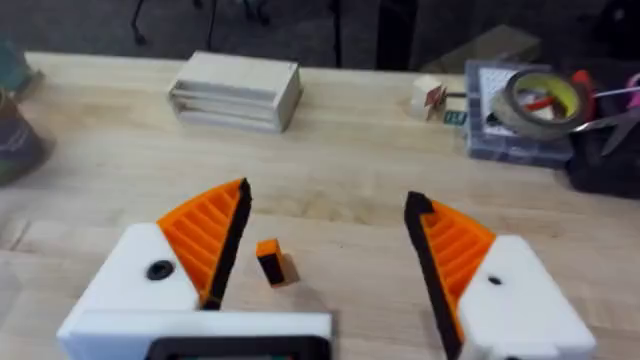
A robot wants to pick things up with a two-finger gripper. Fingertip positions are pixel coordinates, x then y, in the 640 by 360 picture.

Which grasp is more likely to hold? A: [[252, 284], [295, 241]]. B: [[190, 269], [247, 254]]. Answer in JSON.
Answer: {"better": "A", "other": "misses"}

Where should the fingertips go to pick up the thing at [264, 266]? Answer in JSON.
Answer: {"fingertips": [[251, 262], [290, 255]]}

